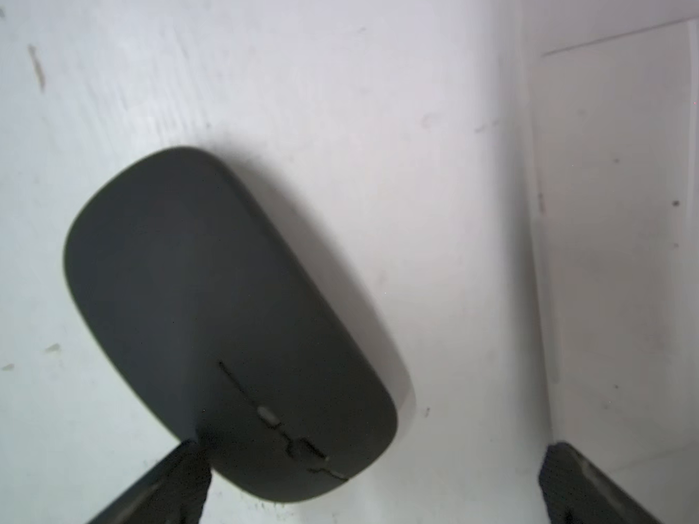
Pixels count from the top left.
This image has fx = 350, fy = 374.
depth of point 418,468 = 0.13m
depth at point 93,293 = 0.09m
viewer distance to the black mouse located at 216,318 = 0.09m
